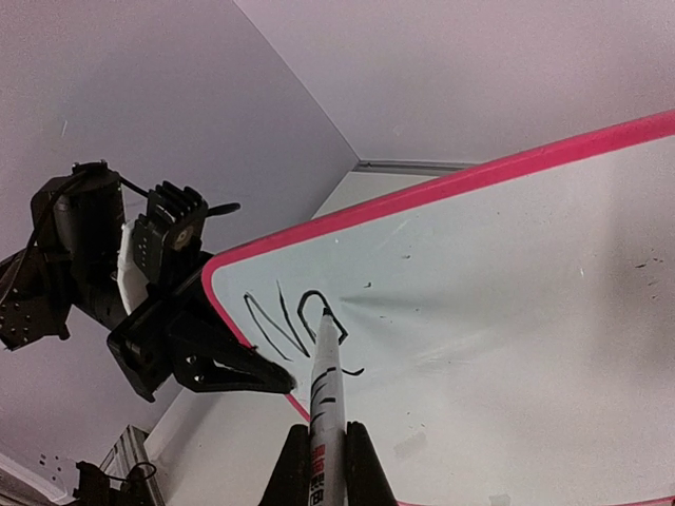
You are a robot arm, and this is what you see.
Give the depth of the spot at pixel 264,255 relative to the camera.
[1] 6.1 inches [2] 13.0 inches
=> 1
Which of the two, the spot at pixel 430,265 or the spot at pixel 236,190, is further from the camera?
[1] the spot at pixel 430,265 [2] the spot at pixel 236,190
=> 2
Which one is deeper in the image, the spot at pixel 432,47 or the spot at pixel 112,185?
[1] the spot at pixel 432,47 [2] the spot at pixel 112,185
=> 1
